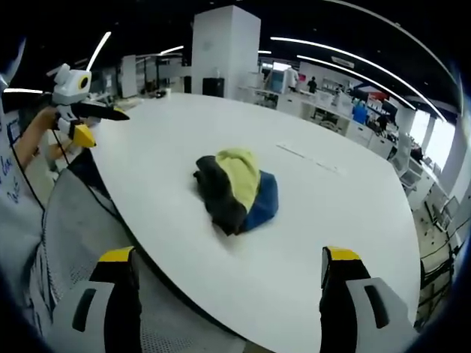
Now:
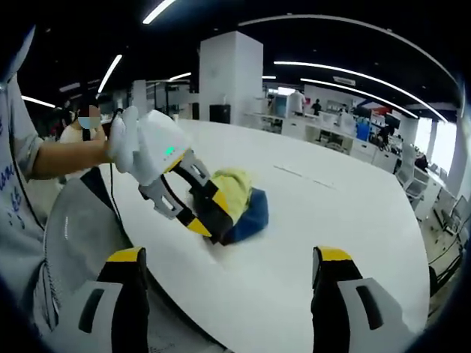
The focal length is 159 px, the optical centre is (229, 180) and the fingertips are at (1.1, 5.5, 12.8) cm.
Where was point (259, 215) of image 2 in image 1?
[269, 202]
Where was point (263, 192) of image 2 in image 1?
[272, 177]
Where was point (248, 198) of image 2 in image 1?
[258, 184]
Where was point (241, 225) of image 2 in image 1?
[252, 214]
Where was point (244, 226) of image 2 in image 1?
[255, 214]
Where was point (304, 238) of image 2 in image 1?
[312, 227]
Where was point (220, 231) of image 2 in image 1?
[233, 221]
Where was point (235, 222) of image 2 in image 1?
[248, 211]
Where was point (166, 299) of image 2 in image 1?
[175, 291]
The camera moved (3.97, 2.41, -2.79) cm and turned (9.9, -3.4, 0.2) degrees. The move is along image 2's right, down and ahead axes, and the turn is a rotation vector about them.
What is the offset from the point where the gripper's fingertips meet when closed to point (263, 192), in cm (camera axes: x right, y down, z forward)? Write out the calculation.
Match in image 1: (272, 177)
Lens distortion: small
With the camera's turn undone = (272, 177) rotated by (-9.9, 3.4, -0.2) degrees = (283, 205)
Shift in x = 283 - 263 = 20 px
Pixels from centre = 283 - 229 = 54 px
Depth = (focal length * move right - pixels from centre * move ahead) / shift = (159 * 3.97 - 54 * (-2.79)) / 20 = (631.23 - (-150.66)) / 20 = 781.89 / 20 = 39.1 cm
Right of the camera ~ 8.5 cm
Down from the camera ~ 3.1 cm
Offset = (right, down, depth) - fingertips = (8.5, 3.1, 39.1) - (1.1, 5.5, 12.8) = (7.4, -2.4, 26.3) cm
If I closed now, would that point be between the fingertips? no
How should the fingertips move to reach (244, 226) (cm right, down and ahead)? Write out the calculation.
Match in image 1: (255, 214)
Lens distortion: small
With the camera's turn undone = (255, 214) rotated by (-9.9, 3.4, -0.2) degrees = (267, 245)
Shift in x = 267 - 244 = 23 px
Pixels from centre = 267 - 229 = 38 px
Depth = (focal length * move right - pixels from centre * move ahead) / shift = (159 * 3.97 - 38 * (-2.79)) / 23 = (631.23 - (-106.02)) / 23 = 737.25 / 23 = 32.1 cm
Right of the camera ~ 3.0 cm
Down from the camera ~ 9.6 cm
Offset = (right, down, depth) - fingertips = (3.0, 9.6, 32.1) - (1.1, 5.5, 12.8) = (1.9, 4.1, 19.3) cm
If I closed now, would that point be between the fingertips? no
